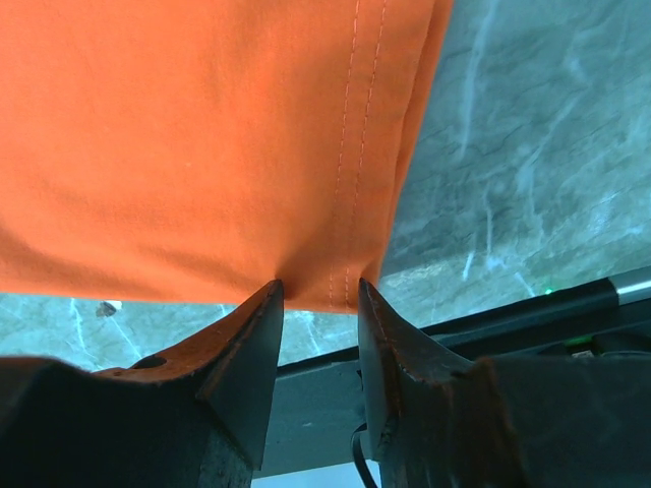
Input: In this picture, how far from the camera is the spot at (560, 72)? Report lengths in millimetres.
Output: 103 millimetres
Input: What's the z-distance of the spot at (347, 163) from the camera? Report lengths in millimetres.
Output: 119 millimetres
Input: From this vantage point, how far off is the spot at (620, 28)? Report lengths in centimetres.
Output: 9.6 centimetres
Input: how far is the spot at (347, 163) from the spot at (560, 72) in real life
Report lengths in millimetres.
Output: 61 millimetres
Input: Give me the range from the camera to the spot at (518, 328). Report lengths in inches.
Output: 7.0 inches
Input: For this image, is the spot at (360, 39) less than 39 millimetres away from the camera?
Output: nope
